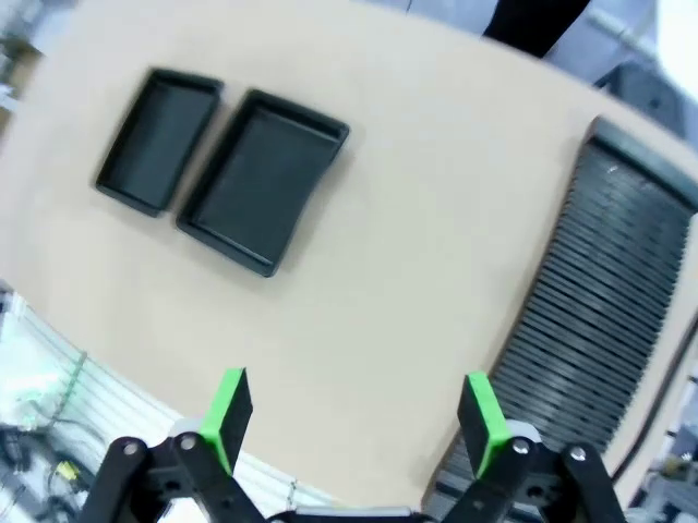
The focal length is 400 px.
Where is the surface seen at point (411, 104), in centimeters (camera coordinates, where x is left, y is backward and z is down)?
(-7.5, -43.0, -20.0)

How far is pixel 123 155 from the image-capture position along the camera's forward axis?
0.470 m

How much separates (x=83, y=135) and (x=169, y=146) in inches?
7.38

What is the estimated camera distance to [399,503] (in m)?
0.398

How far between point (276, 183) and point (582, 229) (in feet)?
1.148

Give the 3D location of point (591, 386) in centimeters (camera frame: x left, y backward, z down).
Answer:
(-26.6, -35.8, 12.4)

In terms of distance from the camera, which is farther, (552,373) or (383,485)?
(383,485)

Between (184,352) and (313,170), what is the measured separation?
0.268m

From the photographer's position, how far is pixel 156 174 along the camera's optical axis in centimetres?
46.2

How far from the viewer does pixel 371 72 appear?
1.438 feet

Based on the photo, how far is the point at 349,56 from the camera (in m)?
0.443

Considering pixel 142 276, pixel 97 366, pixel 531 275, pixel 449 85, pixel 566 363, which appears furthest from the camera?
pixel 97 366

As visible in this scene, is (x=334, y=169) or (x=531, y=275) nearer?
(x=531, y=275)

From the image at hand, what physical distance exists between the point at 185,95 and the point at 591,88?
545mm

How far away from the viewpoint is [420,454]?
401mm

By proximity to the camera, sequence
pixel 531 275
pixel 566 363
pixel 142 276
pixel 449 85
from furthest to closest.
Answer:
1. pixel 142 276
2. pixel 449 85
3. pixel 531 275
4. pixel 566 363

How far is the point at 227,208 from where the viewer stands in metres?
0.444

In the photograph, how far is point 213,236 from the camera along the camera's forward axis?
16.80 inches

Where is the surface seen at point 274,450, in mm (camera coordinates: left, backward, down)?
(88, -423, 210)

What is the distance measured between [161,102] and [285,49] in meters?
0.188

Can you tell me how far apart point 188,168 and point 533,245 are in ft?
1.401

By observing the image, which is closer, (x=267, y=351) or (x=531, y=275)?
(x=531, y=275)

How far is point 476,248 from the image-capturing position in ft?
1.344
